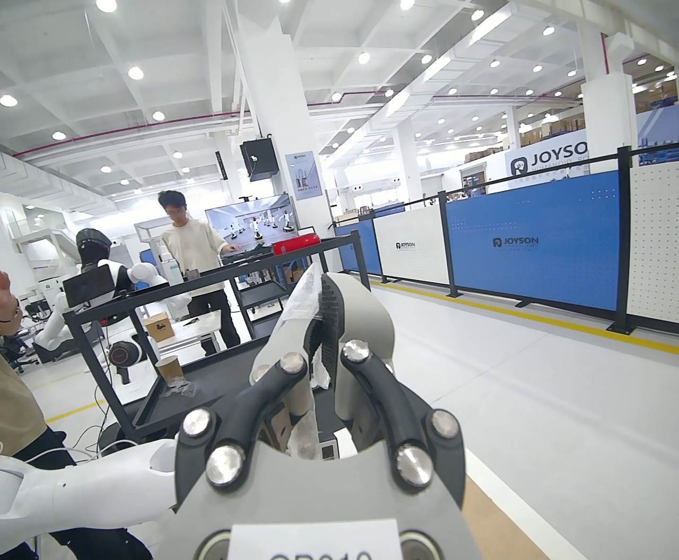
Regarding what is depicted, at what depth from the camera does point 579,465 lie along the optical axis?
93.2 cm

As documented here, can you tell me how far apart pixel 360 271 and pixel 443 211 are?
80.93 inches

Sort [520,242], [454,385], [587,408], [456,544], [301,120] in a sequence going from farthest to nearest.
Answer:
[301,120], [520,242], [454,385], [587,408], [456,544]

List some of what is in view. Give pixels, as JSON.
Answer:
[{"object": "white label", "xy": [315, 541]}]

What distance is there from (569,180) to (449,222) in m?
1.000

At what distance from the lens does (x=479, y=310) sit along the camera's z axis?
2.322 meters

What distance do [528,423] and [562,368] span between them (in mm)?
516

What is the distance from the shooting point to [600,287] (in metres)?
1.628

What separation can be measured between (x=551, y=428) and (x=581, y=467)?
0.199m

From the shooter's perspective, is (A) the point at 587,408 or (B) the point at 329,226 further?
(B) the point at 329,226

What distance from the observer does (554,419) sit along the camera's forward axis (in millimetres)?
1151

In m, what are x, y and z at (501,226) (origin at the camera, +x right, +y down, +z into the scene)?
(1.407, -0.451, 2.080)

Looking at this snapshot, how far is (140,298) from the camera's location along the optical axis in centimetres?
63.9

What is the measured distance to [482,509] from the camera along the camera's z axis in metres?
0.311

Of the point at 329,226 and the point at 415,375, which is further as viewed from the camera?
the point at 329,226

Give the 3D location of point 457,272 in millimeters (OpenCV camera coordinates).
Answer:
(1269, -76, 2585)

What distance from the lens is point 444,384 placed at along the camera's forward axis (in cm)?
154.2

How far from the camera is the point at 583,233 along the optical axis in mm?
1624
